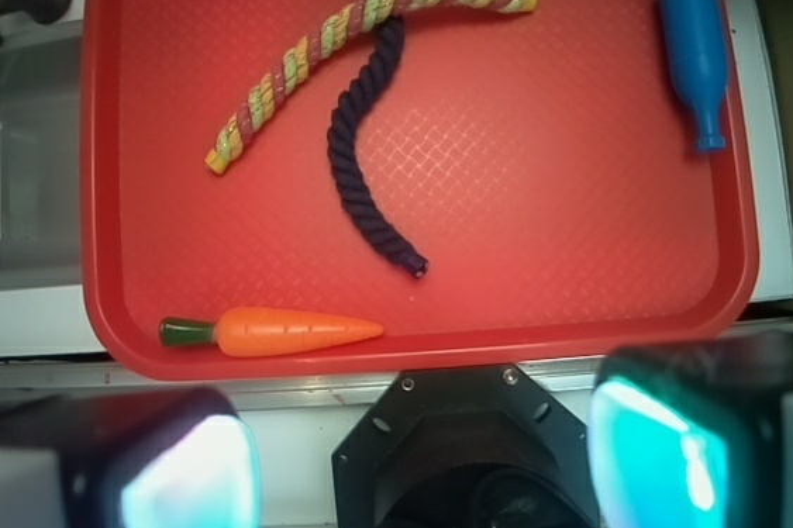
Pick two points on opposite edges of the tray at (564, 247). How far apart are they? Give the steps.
Real size ≈ 41.7 cm
Edges: (81, 149), (741, 117)
Size in pixels = √((741 − 81)² + (149 − 117)²) = 661 px
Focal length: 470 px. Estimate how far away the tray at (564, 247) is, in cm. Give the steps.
Depth = focal length × real size ÷ size in pixels = 470 × 41.7 ÷ 661 = 29.7 cm
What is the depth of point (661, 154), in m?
0.298
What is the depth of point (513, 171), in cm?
29.6
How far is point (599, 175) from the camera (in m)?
0.297
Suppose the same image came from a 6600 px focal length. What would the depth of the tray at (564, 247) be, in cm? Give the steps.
Depth = focal length × real size ÷ size in pixels = 6600 × 41.7 ÷ 661 = 416.4 cm
